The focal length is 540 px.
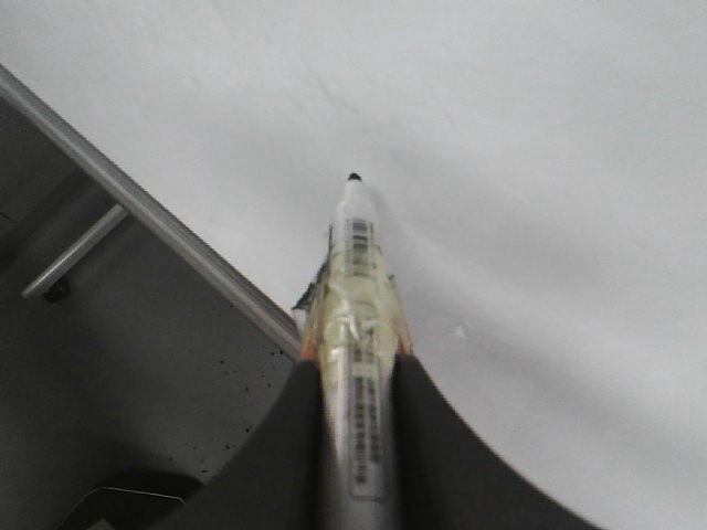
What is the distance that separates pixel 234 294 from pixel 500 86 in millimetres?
170

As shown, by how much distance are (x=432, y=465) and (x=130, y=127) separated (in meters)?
0.237

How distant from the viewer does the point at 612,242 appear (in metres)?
0.151

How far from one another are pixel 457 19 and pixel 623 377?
117 millimetres

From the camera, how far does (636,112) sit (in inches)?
5.24

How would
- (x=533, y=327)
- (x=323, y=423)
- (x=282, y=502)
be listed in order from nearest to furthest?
(x=282, y=502) → (x=323, y=423) → (x=533, y=327)

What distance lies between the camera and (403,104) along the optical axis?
0.559ft

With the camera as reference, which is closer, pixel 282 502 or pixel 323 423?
pixel 282 502

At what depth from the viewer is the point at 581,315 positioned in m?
0.167

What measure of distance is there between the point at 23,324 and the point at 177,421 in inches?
15.54

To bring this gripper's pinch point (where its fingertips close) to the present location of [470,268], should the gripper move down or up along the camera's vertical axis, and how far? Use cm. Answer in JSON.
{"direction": "up", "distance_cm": 2.7}

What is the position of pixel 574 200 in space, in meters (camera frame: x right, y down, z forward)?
(0.061, -0.015, 0.152)

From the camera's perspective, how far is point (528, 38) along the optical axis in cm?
14.0

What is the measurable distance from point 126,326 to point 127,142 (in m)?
0.965

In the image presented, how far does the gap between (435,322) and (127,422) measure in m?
1.042

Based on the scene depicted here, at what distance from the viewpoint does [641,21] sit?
0.409 ft

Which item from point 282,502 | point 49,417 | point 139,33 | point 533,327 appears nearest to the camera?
point 282,502

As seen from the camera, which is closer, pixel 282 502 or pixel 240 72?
pixel 282 502

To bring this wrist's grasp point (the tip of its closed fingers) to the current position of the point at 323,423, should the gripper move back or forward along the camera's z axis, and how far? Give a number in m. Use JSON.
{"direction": "back", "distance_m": 0.024}

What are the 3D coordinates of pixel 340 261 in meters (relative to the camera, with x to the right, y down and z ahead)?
(-0.004, 0.002, 0.128)

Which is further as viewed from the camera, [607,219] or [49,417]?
[49,417]

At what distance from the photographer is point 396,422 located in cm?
9.9

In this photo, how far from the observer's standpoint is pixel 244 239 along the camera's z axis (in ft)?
0.816

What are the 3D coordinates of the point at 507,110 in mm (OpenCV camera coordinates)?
(42, -40, 152)

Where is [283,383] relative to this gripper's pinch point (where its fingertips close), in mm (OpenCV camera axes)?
(-151, 230, 970)

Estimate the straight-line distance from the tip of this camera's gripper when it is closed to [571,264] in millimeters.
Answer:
82

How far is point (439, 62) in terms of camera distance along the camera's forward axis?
15.8 centimetres
